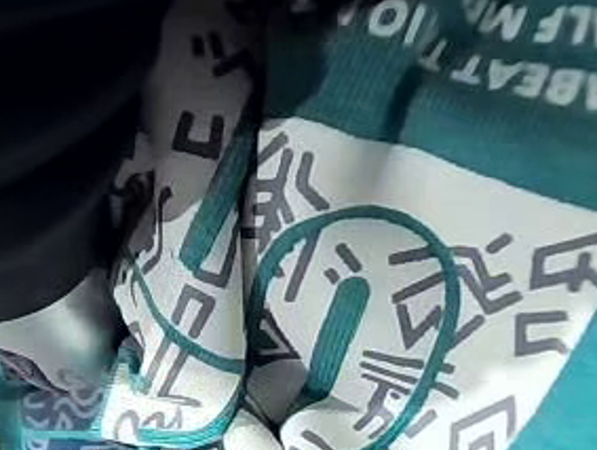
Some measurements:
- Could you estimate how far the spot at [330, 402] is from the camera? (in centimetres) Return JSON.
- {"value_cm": 7.4}
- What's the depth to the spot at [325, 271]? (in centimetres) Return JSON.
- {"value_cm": 7.2}
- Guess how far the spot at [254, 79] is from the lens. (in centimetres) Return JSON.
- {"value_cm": 7.5}
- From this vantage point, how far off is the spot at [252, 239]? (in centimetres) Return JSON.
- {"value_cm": 7.6}
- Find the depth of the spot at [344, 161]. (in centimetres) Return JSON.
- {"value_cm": 7.0}
